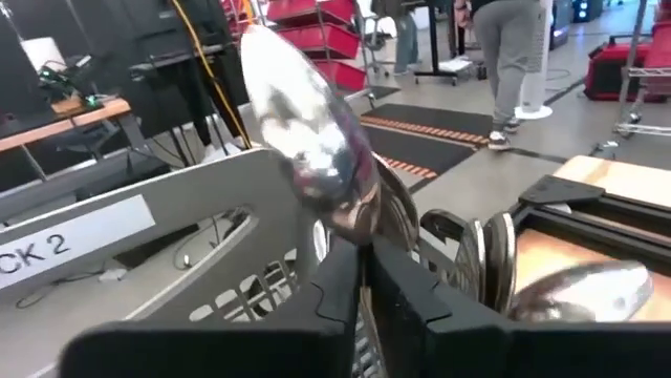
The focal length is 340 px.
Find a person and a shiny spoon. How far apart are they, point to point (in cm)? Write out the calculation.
Person: at (514, 42), depth ~ 200.9 cm
Shiny spoon: at (315, 138), depth ~ 8.0 cm
Offset in the image plane ~ 137.5 cm
Depth offset = 200.9 - 8.0 = 192.9 cm
Total distance = sqrt(offset in the image plane**2 + depth offset**2) = sqrt(137.5**2 + 192.9**2) = 236.9 cm
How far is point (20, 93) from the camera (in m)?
2.52
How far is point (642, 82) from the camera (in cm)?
164.7
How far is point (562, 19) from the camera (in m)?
4.15
